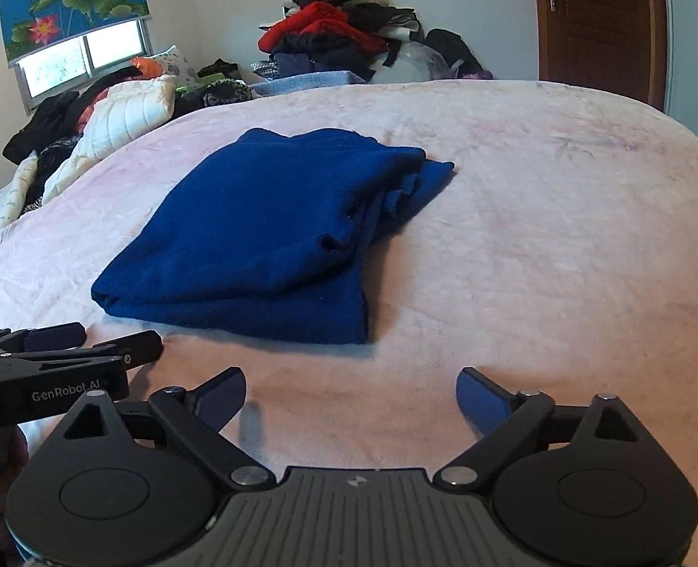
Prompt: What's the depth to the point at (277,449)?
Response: approximately 14.0 cm

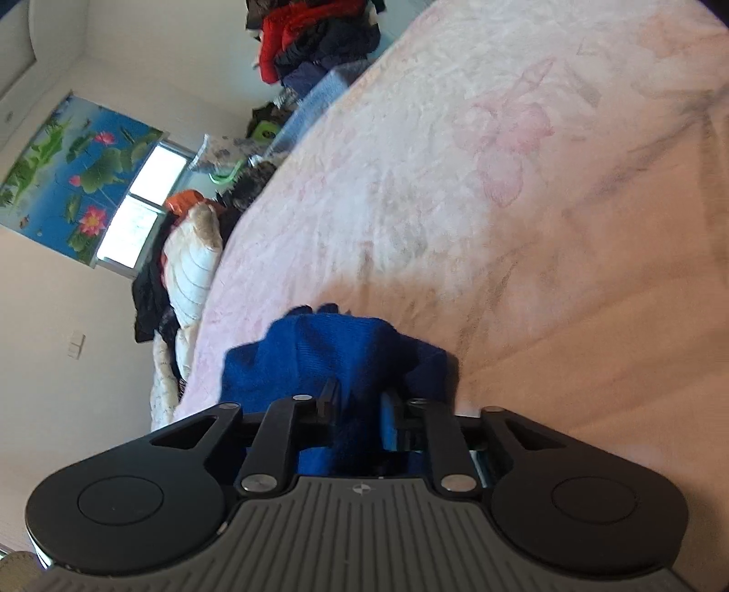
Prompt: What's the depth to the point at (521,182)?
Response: approximately 13.2 cm

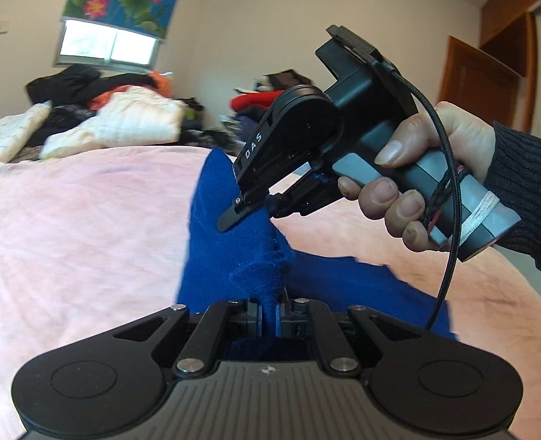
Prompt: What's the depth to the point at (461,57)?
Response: approximately 159.8 cm

